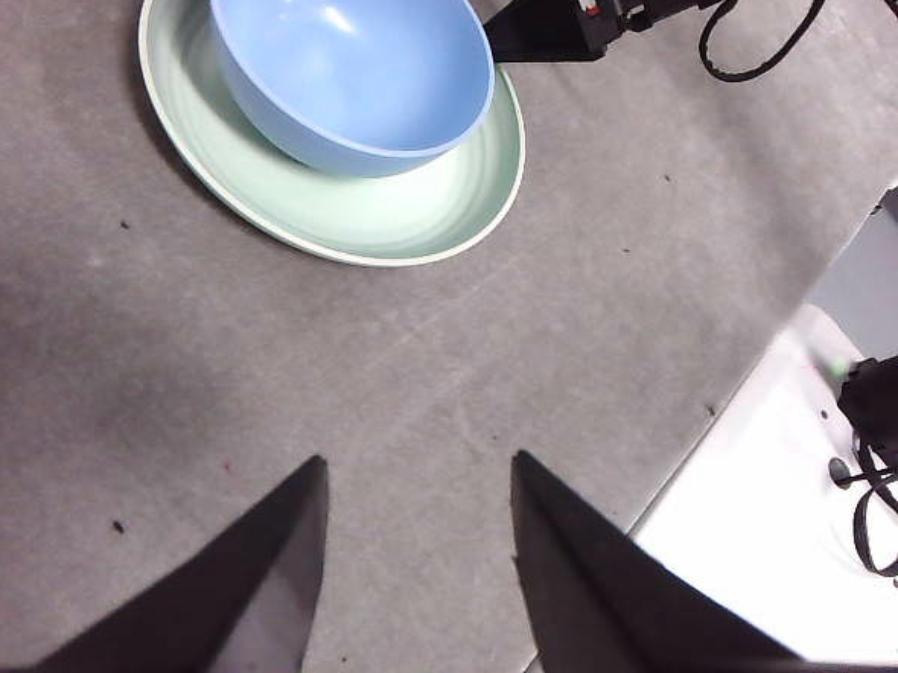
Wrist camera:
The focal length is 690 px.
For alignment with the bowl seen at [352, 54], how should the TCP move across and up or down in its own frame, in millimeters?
Left by 40 millimeters, up by 69 millimeters.
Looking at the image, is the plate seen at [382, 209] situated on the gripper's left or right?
Left.
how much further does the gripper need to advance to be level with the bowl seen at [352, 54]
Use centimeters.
Roughly 30 centimeters.
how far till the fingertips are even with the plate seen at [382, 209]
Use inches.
Roughly 10 inches.
